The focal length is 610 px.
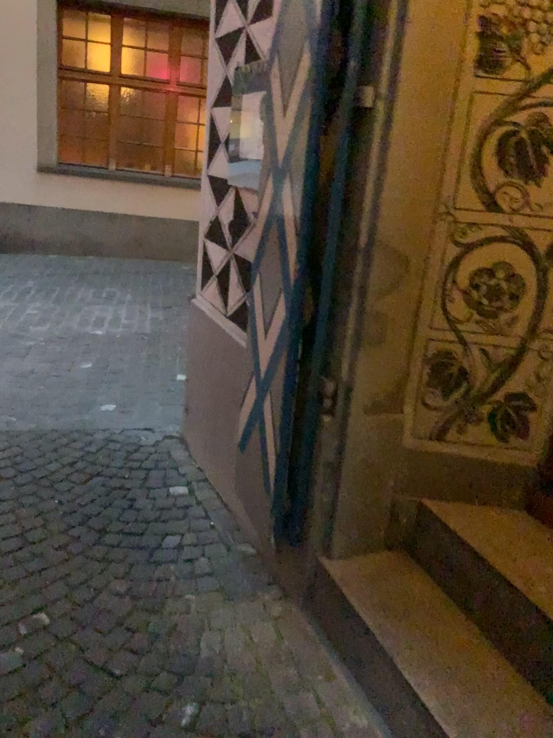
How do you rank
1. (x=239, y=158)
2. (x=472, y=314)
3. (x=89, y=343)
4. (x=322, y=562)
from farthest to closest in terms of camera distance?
(x=89, y=343)
(x=239, y=158)
(x=322, y=562)
(x=472, y=314)

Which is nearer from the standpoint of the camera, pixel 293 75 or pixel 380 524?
pixel 293 75

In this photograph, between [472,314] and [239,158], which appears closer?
[472,314]

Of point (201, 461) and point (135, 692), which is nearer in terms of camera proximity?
point (135, 692)

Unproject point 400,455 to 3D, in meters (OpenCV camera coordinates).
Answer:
(0.36, 0.27, 1.77)

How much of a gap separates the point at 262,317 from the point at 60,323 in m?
3.59

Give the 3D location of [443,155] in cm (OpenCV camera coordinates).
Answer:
(42, -51, 152)

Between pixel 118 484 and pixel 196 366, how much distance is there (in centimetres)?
63

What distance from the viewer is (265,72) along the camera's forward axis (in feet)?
6.51

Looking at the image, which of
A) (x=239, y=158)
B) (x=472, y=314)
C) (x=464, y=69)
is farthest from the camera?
(x=239, y=158)

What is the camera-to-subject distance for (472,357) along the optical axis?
169 cm

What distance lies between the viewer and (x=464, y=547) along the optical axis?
1.65 metres

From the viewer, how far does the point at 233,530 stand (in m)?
2.29

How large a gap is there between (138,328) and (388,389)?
3.51 metres

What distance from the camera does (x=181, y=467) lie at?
9.13 ft

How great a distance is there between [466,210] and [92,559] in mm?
1632

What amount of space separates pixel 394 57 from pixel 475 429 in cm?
100

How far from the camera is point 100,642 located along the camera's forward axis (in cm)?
173

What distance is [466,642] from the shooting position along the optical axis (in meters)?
1.53

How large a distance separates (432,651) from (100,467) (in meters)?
1.73

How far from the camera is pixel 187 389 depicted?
2.94 m

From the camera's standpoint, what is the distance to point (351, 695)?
5.11 ft

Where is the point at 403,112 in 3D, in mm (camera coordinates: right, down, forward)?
(307, -596, 1470)
